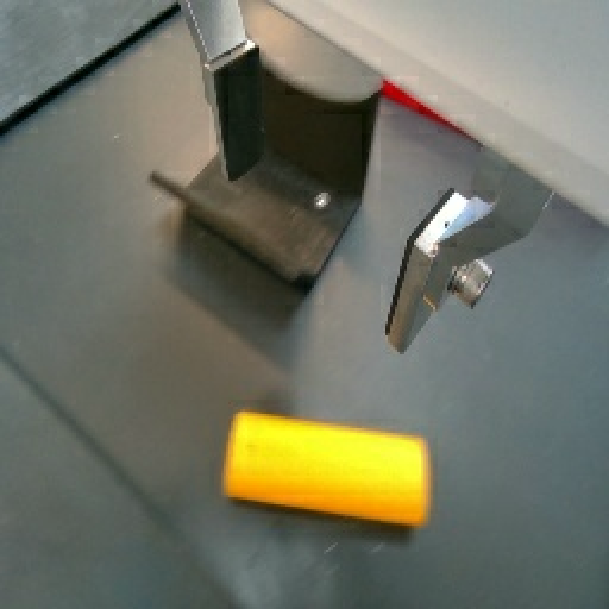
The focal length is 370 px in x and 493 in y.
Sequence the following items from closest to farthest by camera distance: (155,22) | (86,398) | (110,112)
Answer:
(86,398)
(110,112)
(155,22)

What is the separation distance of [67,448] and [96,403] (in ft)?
0.097

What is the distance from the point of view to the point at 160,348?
0.776 ft

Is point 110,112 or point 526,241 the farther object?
point 110,112

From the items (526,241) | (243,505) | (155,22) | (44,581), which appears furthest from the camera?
(155,22)

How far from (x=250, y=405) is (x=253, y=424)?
29 millimetres

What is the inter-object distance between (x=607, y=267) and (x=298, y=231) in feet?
0.768

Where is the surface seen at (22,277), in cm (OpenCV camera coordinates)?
(-19.3, -1.4, 25.8)

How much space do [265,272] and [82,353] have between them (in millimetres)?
125

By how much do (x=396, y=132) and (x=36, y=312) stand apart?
0.309 metres

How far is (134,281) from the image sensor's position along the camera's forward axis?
10.18 inches

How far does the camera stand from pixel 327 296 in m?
0.258

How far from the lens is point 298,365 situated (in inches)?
9.24

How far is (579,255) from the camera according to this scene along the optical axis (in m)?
0.283

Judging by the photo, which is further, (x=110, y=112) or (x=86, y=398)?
(x=110, y=112)

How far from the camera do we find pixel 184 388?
225 mm

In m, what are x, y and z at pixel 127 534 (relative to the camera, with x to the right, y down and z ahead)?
(-0.079, 0.080, 0.170)

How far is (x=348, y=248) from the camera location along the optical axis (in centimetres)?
27.8

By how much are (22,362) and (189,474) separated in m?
0.123

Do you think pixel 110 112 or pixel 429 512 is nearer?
pixel 429 512

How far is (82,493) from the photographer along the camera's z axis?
176mm

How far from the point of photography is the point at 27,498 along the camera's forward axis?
16.4 centimetres

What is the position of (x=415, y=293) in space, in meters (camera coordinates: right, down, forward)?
(0.036, -0.002, 0.114)
